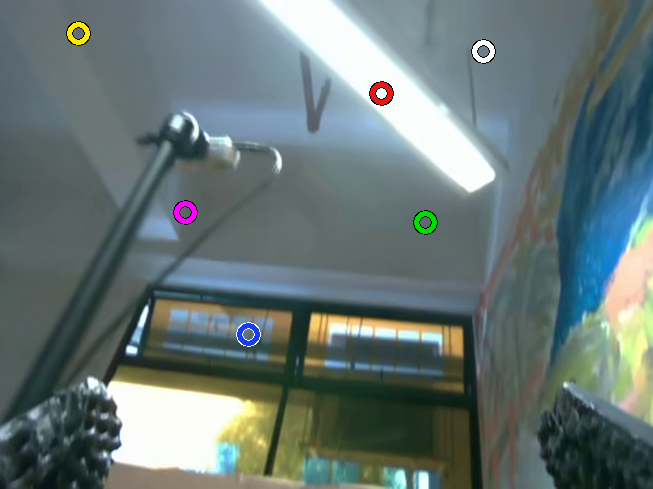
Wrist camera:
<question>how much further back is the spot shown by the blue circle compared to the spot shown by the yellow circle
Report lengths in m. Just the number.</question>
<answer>0.86</answer>
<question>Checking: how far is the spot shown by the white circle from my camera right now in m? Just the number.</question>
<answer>1.98</answer>
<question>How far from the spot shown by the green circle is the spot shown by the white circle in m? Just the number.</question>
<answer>1.08</answer>
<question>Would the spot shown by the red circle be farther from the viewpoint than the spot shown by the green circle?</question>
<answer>No</answer>
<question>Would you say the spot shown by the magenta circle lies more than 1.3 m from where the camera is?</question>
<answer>Yes</answer>
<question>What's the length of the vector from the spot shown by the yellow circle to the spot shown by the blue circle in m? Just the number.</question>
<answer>2.06</answer>
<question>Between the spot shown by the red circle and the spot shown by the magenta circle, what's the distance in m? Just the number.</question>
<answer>1.95</answer>
